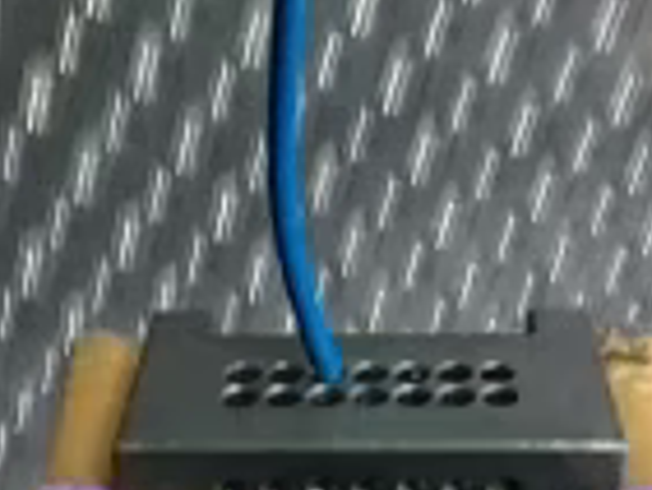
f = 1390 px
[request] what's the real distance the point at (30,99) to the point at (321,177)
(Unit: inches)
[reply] Around 2.2 in.
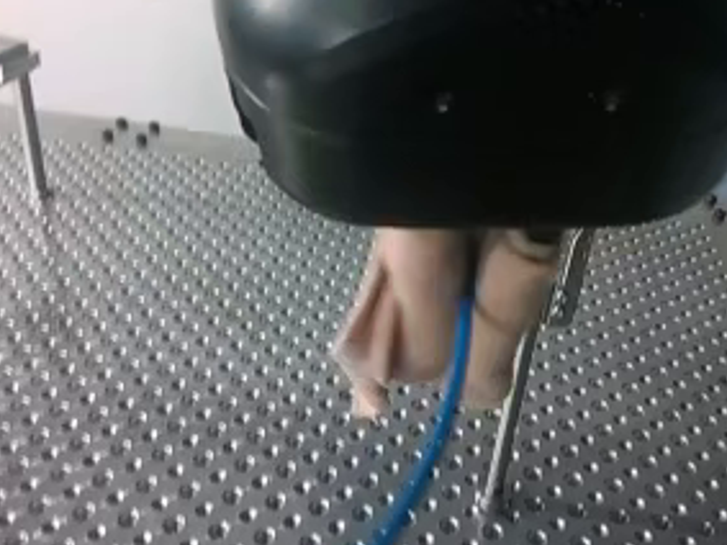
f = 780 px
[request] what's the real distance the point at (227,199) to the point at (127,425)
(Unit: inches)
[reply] Around 10.3 in.
